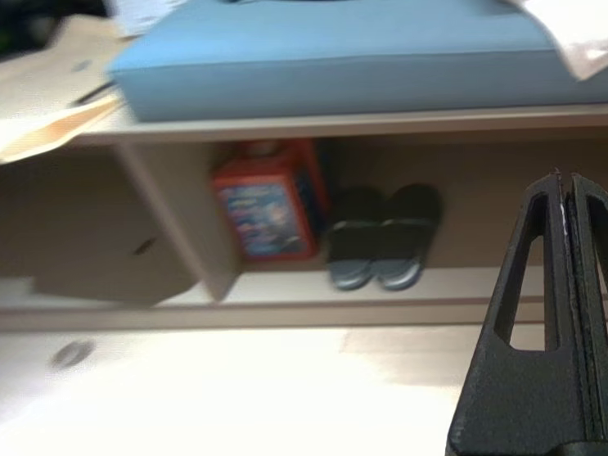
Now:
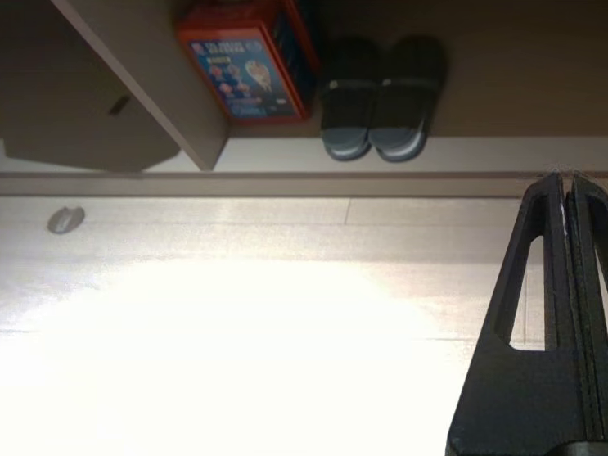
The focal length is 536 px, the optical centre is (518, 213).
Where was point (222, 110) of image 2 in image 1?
[238, 248]
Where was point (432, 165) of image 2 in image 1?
[427, 293]
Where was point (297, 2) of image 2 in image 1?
[317, 155]
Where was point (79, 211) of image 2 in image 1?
[88, 344]
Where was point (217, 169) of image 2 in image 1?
[227, 300]
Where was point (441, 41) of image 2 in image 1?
[437, 189]
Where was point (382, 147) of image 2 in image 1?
[382, 277]
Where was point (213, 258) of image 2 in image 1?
[213, 385]
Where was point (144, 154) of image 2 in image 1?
[158, 289]
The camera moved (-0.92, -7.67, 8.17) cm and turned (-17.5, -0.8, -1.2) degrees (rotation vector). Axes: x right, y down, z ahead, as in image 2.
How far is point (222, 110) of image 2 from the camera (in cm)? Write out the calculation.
Match in image 1: (238, 248)
Lens distortion: small
With the camera's turn undone = (238, 248) rotated by (17.5, 0.8, 1.2) degrees = (241, 76)
Disparity in y = 76 − 110 = -34 px
Pixels from centre = 76 − 213 = -137 px
Depth = (focal length × move down − pixels from centre × move ahead) / disparity = (536 × (-7.67) − (-137) × 8.17) / (-34) = (-4111.12 − (-1119.29)) / (-34) = -2991.83 / (-34) = 88.0 cm
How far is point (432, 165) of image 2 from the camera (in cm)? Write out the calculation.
Match in image 1: (427, 293)
Lens distortion: small
With the camera's turn undone = (427, 293) rotated by (17.5, 0.8, 1.2) degrees = (435, 126)
Disparity in y = 126 − 165 = -39 px
Pixels from centre = 126 − 213 = -87 px
Depth = (focal length × move down − pixels from centre × move ahead) / disparity = (536 × (-7.67) − (-87) × 8.17) / (-39) = (-4111.12 − (-710.79)) / (-39) = -3400.33 / (-39) = 87.2 cm
